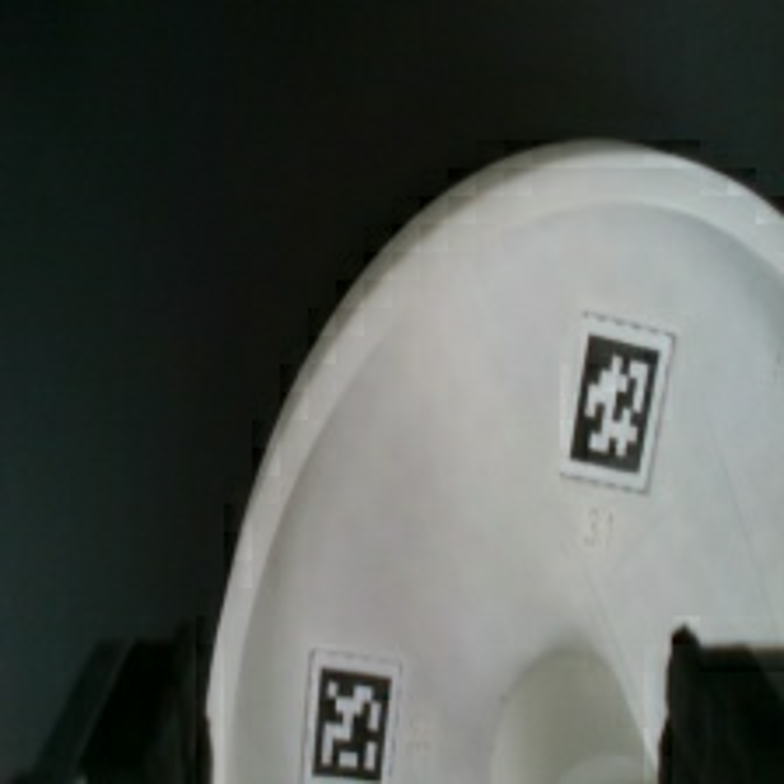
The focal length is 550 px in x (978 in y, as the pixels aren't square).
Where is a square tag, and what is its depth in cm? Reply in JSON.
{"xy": [617, 397], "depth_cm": 14.5}
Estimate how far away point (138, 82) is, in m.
0.129
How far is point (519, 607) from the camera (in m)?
0.154
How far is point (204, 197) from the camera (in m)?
0.134
